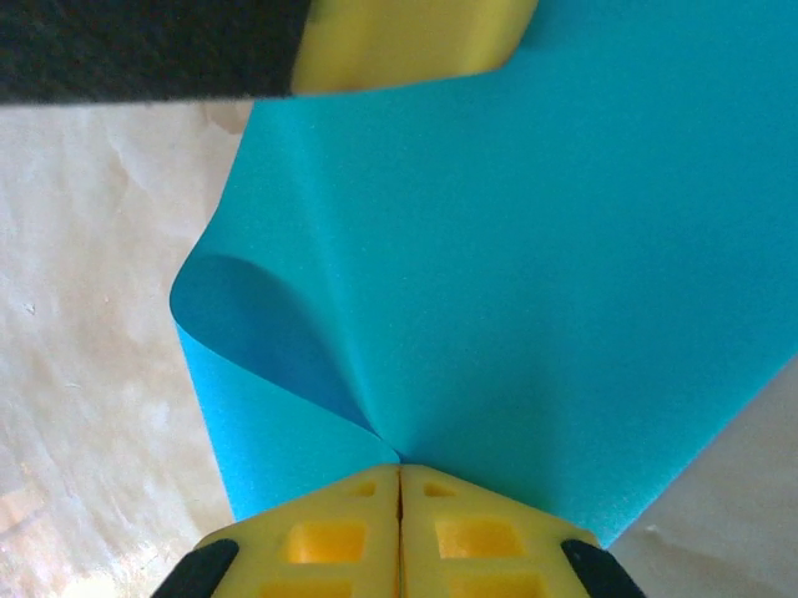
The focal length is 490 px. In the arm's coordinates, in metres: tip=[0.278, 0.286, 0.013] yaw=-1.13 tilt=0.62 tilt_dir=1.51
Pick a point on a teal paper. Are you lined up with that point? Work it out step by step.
Teal paper: at (524, 249)
Spot straight below the gripper: (407, 484)
Error right in the image ≈ 0.021 m
Error up in the image ≈ 0.045 m
Image right, in the arm's axes = (cos(yaw), sin(yaw)) = (cos(-1.13), sin(-1.13)) = (0.427, -0.904)
Image up, in the arm's axes = (-sin(yaw), cos(yaw)) = (0.904, 0.427)
Move = error right × image right + error up × image up = 0.021 × (0.427, -0.904) + 0.045 × (0.904, 0.427) = (0.050, 0.000) m
Goal = tip + move = (0.278, 0.286) + (0.050, 0.000) = (0.328, 0.286) m
Length of the move = √(0.050² + 0.000²) = 0.050 m
Lined up (within 0.02 m)? 0.050 ≥ 0.02, so no
